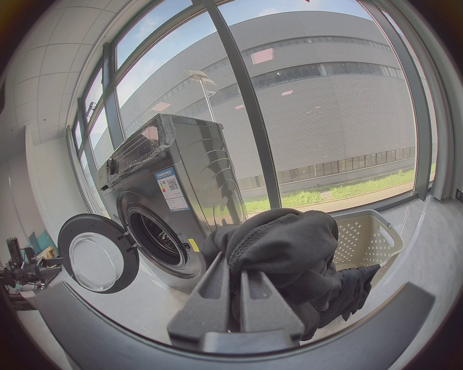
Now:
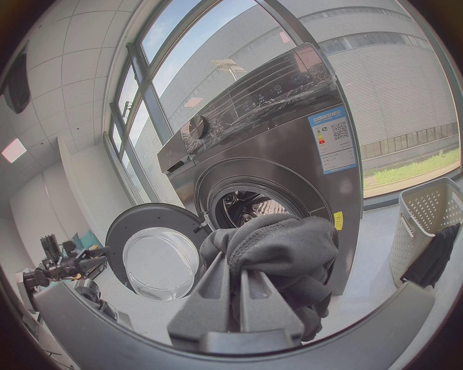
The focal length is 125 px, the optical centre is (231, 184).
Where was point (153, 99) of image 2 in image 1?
[113, 107]
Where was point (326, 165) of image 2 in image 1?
[170, 206]
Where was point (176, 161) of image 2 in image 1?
[104, 184]
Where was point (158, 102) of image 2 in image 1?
[117, 111]
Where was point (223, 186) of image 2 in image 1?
[130, 208]
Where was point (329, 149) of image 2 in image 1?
[169, 196]
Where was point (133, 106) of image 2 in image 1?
[96, 108]
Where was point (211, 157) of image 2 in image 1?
[119, 187]
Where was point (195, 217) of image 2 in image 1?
[119, 227]
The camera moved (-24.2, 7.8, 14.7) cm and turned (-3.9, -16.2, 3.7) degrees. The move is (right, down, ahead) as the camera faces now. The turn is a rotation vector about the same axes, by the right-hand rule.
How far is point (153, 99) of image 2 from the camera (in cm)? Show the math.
In image 1: (113, 107)
Lens distortion: too large to triangulate
Depth by eye ≈ 117.5 cm
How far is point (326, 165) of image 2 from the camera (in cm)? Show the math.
In image 1: (170, 206)
Lens distortion: too large to triangulate
Depth by eye ≈ 19.8 cm
